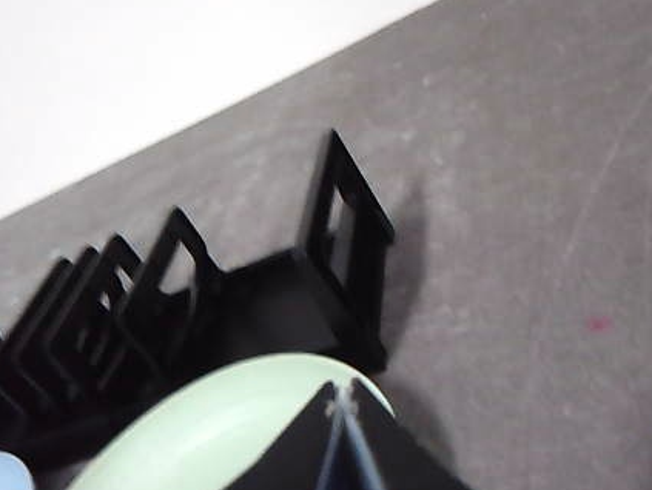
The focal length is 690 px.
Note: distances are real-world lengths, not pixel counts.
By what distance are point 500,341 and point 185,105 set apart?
62.3 centimetres

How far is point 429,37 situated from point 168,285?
340mm

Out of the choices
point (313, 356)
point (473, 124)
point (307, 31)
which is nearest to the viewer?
point (313, 356)

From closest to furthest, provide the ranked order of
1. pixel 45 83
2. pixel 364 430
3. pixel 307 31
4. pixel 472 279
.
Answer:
pixel 364 430 < pixel 472 279 < pixel 307 31 < pixel 45 83

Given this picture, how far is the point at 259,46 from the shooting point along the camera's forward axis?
0.795 m

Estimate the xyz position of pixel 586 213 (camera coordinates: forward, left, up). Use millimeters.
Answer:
(350, -132, 16)

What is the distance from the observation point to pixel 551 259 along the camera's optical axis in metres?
0.337

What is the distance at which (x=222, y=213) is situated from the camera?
23.44 inches

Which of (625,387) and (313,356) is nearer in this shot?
(625,387)

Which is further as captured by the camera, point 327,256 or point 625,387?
point 327,256

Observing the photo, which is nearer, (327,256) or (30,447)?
(327,256)

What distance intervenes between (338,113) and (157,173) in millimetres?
239

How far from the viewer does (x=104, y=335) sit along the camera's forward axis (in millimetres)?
416

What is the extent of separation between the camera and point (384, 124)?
56.5cm

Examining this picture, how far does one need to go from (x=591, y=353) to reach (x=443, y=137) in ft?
0.801

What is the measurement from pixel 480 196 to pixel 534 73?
5.47 inches

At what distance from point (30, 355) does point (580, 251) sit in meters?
0.292

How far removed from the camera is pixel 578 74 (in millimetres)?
461

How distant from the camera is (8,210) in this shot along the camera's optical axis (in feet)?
3.145

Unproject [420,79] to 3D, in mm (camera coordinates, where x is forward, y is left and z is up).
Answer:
(597, -81, 142)

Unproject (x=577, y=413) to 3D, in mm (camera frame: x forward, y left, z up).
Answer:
(263, -96, -65)

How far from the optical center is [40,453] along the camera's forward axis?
41.4cm

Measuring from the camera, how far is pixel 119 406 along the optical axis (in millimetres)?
392
